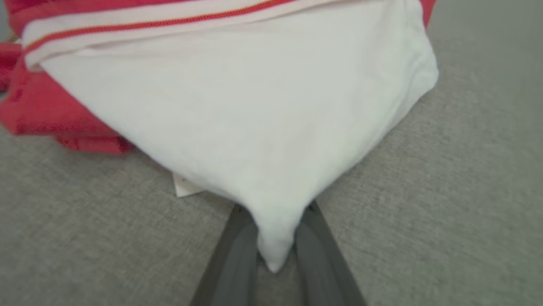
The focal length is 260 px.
Please report the distance between the lens and the spot at pixel (429,244).
=> Approximately 8.6 centimetres.
Give the depth of the spot at pixel (51,195) relative to the camera.
=> Approximately 8.6 centimetres.
The spot at pixel (431,296) and the spot at pixel (535,173): which is further from the camera?
=> The spot at pixel (535,173).
Depth reading at the spot at pixel (469,189)?
=> Approximately 10.0 centimetres.
Estimate depth: the spot at pixel (451,155).
=> Approximately 10.8 centimetres.
From the camera, how far is the spot at pixel (90,293)?
=> Approximately 7.2 centimetres.
